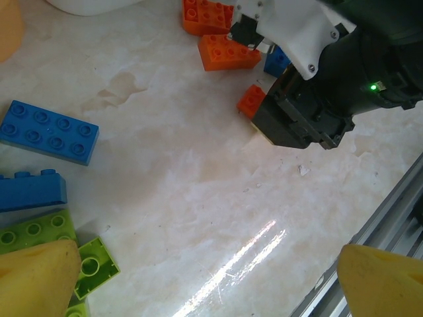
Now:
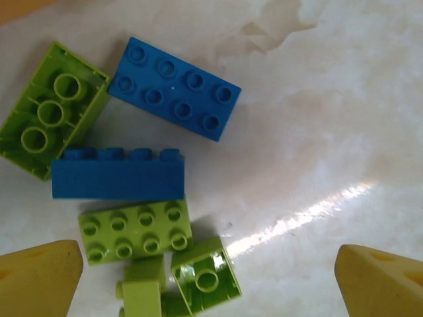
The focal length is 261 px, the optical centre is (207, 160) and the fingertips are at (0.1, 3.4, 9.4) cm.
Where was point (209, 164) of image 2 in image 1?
[86, 183]
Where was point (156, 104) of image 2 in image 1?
[35, 140]
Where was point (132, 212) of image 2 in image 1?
[21, 225]
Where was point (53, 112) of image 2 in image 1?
out of view
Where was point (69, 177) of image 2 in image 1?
out of view
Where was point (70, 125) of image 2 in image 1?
out of view
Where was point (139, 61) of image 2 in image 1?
[20, 114]
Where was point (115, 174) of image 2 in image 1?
[2, 189]
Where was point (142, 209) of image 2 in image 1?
[30, 222]
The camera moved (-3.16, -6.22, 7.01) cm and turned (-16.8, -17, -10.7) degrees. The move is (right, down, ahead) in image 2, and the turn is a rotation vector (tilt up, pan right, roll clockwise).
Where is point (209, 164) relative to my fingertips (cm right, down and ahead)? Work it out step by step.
Match in image 1: (86, 183)
Lens distortion: small
Without the rotation = (86, 183) rotated by (16.8, 17, 10.7) degrees = (174, 92)
Parallax in y = 92 − 164 = -72 px
Pixels from centre = 92 − 160 = -68 px
Depth = (focal length × move down − pixels from centre × move ahead) ÷ parallax = (261 × (-6.22) − (-68) × 7.01) ÷ (-72) = (-1623.42 − (-476.68)) ÷ (-72) = -1146.74 ÷ (-72) = 15.9 cm
Right of the camera = (x − centre x) × depth ÷ focal length = (209 − 207) × 15.9 ÷ 261 = 0.1 cm
Down from the camera = (y − centre y) × depth ÷ focal length = (164 − 160) × 15.9 ÷ 261 = 0.2 cm
Offset = (right, down, depth) − fingertips = (0.1, 0.2, 15.9) − (0.1, 3.4, 9.4) = (0.0, -3.2, 6.5) cm
If I closed now, would that point be between the fingertips? no
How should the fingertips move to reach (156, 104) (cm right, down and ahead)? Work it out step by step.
Match in image 1: (35, 140)
Lens distortion: small
Without the rotation = (35, 140) rotated by (16.8, 17, 10.7) degrees = (134, 43)
Parallax in y = 43 − 104 = -61 px
Pixels from centre = 43 − 160 = -117 px
Depth = (focal length × move down − pixels from centre × move ahead) ÷ parallax = (261 × (-6.22) − (-117) × 7.01) ÷ (-61) = (-1623.42 − (-820.17)) ÷ (-61) = -803.25 ÷ (-61) = 13.2 cm
Right of the camera = (x − centre x) × depth ÷ focal length = (156 − 207) × 13.2 ÷ 261 = -2.6 cm
Down from the camera = (y − centre y) × depth ÷ focal length = (104 − 160) × 13.2 ÷ 261 = -2.8 cm
Offset = (right, down, depth) − fingertips = (-2.6, -2.8, 13.2) − (0.1, 3.4, 9.4) = (-2.7, -6.2, 3.8) cm
If I closed now, would that point be between the fingertips? no
